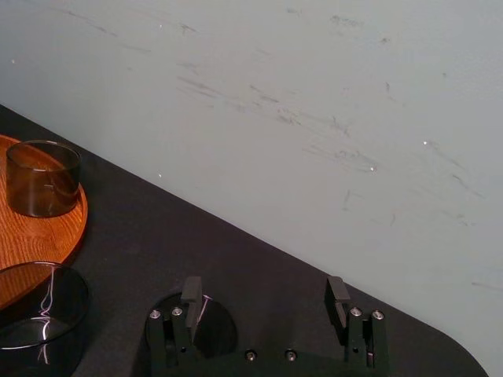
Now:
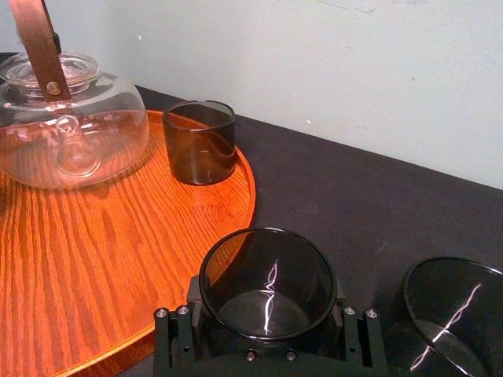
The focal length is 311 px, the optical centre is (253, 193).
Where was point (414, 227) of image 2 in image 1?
[210, 273]
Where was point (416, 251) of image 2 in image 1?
[203, 291]
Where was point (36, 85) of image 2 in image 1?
out of view
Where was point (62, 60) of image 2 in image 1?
out of view
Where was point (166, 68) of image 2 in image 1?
[35, 96]
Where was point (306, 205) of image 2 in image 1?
[129, 246]
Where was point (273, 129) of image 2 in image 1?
[127, 175]
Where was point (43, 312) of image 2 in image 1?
out of view
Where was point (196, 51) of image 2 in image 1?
[69, 91]
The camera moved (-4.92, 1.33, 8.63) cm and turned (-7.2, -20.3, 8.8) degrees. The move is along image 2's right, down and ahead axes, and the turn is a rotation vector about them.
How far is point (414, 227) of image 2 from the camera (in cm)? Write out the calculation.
Same point in image 1: (210, 273)
Lens distortion: small
Corrected for the turn = (210, 273) rotated by (7.2, 20.3, -8.8) degrees = (331, 230)
Shift in x = 331 - 414 = -83 px
Pixels from centre = 331 - 253 = 78 px
Depth = (focal length * move right - pixels from centre * move ahead) / shift = (311 * (-4.92) - 78 * 8.63) / (-83) = (-1530.12 - 673.14) / (-83) = -2203.26 / (-83) = 26.5 cm
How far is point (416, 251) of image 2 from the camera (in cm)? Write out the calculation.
Same point in image 1: (203, 291)
Lens distortion: small
Corrected for the turn = (203, 291) rotated by (7.2, 20.3, -8.8) degrees = (326, 248)
Shift in x = 326 - 416 = -90 px
Pixels from centre = 326 - 253 = 73 px
Depth = (focal length * move right - pixels from centre * move ahead) / shift = (311 * (-4.92) - 73 * 8.63) / (-90) = (-1530.12 - 629.99) / (-90) = -2160.11 / (-90) = 24.0 cm
